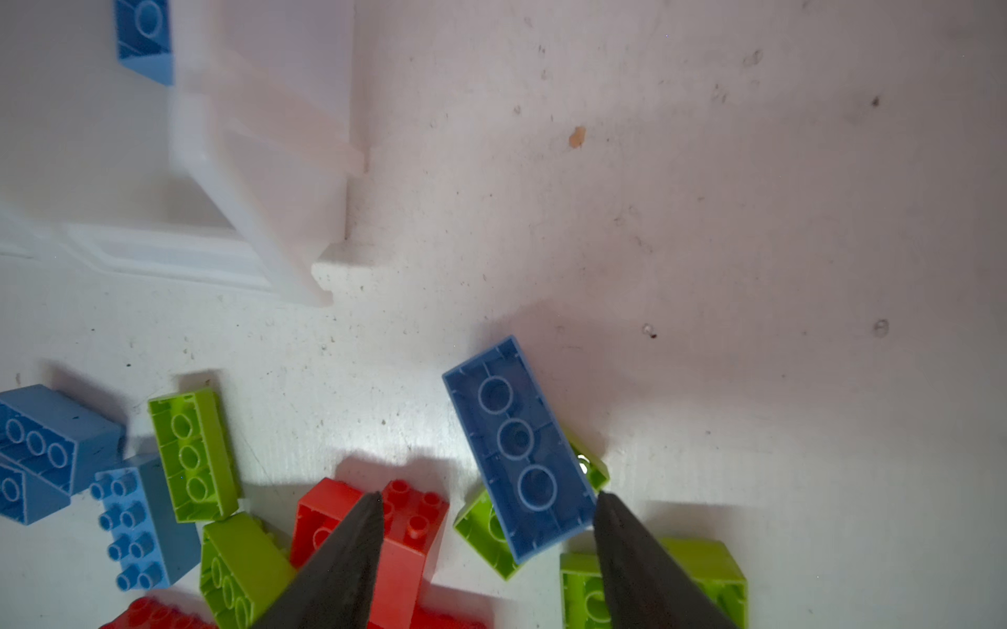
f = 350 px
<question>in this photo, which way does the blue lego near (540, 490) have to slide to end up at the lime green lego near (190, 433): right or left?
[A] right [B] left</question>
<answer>B</answer>
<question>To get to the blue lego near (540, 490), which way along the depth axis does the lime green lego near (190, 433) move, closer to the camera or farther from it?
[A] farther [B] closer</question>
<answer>B</answer>
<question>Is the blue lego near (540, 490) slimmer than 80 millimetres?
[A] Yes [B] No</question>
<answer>A</answer>
